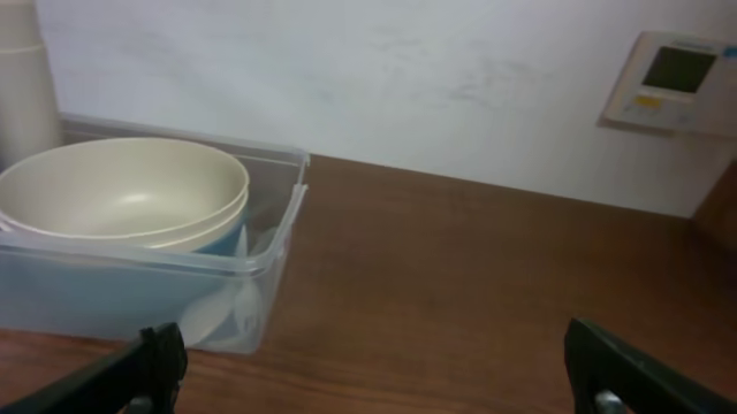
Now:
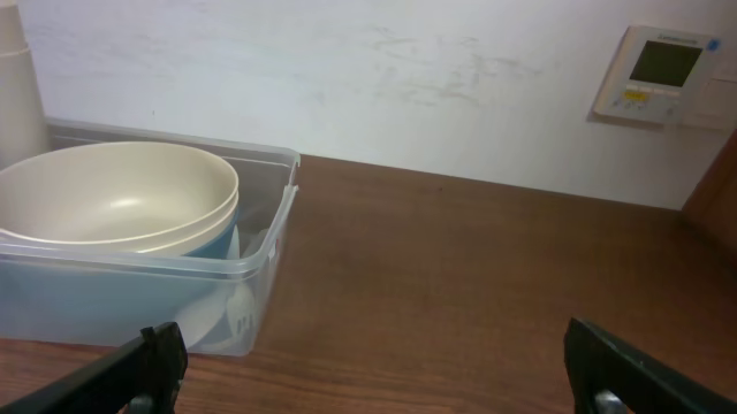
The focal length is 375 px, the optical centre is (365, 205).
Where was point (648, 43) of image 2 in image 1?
[662, 48]
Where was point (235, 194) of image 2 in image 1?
[244, 192]
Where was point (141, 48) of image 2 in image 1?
[153, 46]
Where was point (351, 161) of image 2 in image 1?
[359, 162]
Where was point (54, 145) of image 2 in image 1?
[68, 140]
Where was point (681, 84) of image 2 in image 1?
[694, 91]
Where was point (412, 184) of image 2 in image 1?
[420, 186]
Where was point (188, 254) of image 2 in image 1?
[196, 251]
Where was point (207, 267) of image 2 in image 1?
[215, 264]
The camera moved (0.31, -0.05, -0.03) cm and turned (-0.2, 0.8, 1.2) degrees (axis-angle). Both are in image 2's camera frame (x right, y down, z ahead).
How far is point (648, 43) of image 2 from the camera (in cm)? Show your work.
Same point in image 1: (662, 48)
Lens distortion: small
Corrected for the turn = (662, 48) rotated by (0.2, -0.8, -1.2) degrees = (651, 42)
Shift in x = 651 - 648 = 3 px, too small to triangulate
Estimated depth ~ 51.3 cm
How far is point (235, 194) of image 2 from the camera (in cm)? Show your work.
Same point in image 1: (244, 192)
Lens distortion: small
Corrected for the turn = (244, 192) rotated by (0.2, -0.8, -1.2) degrees = (238, 193)
Shift in x = 238 - 235 = 3 px, too small to triangulate
Estimated depth ~ 30.6 cm
